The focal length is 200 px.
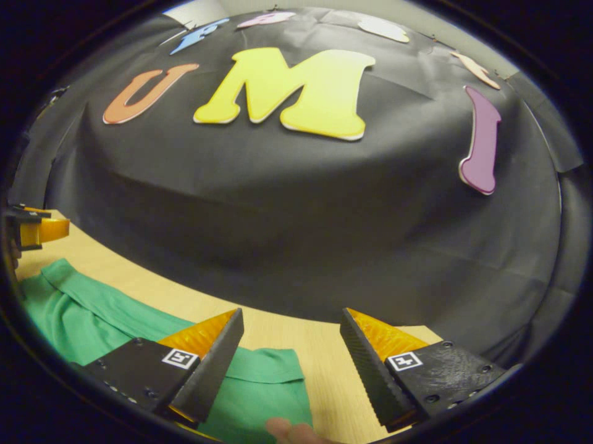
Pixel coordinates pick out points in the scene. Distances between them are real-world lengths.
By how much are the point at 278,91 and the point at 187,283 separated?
477mm

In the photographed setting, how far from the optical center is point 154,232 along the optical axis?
332 mm

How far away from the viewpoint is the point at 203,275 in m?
0.34

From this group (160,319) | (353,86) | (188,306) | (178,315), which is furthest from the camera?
(353,86)

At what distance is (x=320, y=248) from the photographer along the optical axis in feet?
1.06

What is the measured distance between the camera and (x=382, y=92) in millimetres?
280

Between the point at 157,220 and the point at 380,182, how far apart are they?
0.42m

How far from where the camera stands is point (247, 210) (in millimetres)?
316

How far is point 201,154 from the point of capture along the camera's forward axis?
0.31m

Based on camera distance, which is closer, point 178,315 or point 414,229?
point 178,315

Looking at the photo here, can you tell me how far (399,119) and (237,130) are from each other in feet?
0.97

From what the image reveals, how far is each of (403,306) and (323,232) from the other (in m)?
0.24

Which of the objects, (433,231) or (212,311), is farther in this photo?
(433,231)

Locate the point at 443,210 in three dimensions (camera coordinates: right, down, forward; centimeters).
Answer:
(27.3, -2.6, 29.3)

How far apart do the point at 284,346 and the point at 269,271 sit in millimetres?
151

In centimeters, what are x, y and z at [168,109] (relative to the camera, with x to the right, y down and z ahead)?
(-30.0, -30.6, 31.5)

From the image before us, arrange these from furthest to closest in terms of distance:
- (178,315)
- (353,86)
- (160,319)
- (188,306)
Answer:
(353,86) → (188,306) → (178,315) → (160,319)

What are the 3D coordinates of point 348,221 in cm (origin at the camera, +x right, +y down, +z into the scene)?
(8.4, -0.2, 31.3)

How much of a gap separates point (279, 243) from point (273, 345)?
0.604ft

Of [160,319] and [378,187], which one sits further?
[378,187]

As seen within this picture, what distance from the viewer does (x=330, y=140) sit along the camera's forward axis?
0.968 feet

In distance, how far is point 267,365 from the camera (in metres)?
0.17

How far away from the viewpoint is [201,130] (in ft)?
1.03
